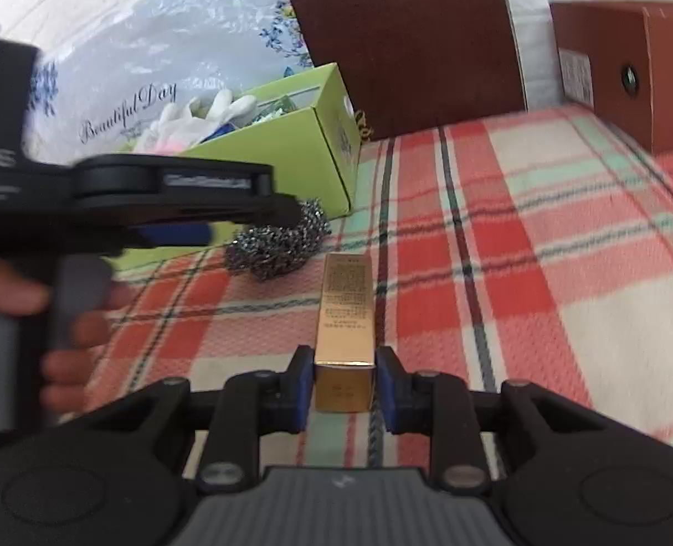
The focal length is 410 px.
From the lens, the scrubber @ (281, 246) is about 10.1 inches away.
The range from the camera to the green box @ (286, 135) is 10.4 inches.
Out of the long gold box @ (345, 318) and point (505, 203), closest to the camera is the long gold box @ (345, 318).
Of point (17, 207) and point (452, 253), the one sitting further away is point (452, 253).
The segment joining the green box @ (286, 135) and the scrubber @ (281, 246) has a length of 3.0 inches.
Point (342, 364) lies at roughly 5.2 inches from the camera.
